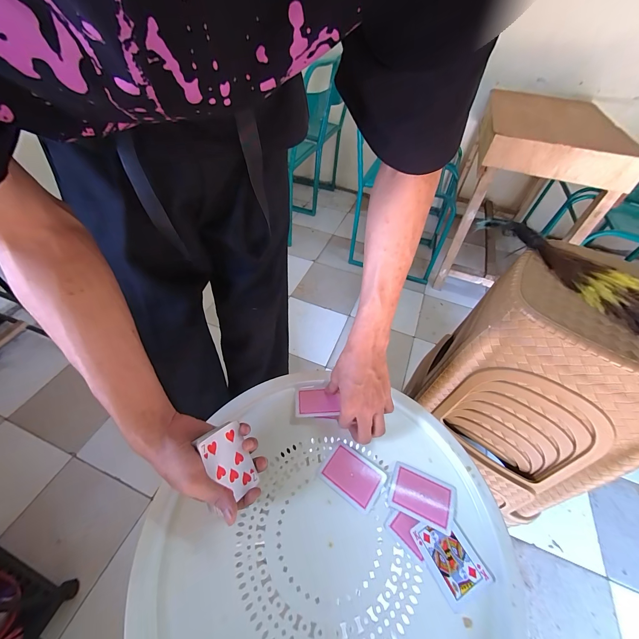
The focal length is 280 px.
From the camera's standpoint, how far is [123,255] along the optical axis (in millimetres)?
396

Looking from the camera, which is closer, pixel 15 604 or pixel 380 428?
pixel 380 428

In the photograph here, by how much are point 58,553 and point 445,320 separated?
4.814ft

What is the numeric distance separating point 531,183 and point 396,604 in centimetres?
191.5

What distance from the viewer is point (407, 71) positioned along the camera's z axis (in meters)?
0.255

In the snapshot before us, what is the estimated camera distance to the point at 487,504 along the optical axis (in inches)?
15.03

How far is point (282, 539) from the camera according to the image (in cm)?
36.2

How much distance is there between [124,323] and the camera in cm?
32.0

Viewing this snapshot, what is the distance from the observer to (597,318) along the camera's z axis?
39.7 centimetres

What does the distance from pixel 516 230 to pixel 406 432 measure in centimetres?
42.4

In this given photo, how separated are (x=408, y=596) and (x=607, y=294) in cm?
47.0

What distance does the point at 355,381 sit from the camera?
1.280ft

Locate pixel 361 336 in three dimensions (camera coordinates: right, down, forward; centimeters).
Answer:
(5.7, 2.4, 38.8)

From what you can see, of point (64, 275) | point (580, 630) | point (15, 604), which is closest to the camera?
point (64, 275)

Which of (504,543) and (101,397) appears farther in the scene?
(504,543)

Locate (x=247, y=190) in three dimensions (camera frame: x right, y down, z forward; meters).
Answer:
(-0.108, -0.193, 0.426)

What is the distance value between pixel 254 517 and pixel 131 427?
0.651 ft

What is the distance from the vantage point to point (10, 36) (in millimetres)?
139

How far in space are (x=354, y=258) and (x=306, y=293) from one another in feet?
1.225

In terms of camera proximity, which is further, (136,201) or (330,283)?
(330,283)

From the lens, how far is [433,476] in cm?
41.8

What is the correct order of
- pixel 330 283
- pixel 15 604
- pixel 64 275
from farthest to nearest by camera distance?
pixel 330 283 → pixel 15 604 → pixel 64 275

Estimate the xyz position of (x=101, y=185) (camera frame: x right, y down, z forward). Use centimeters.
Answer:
(-27.7, -17.0, 36.1)
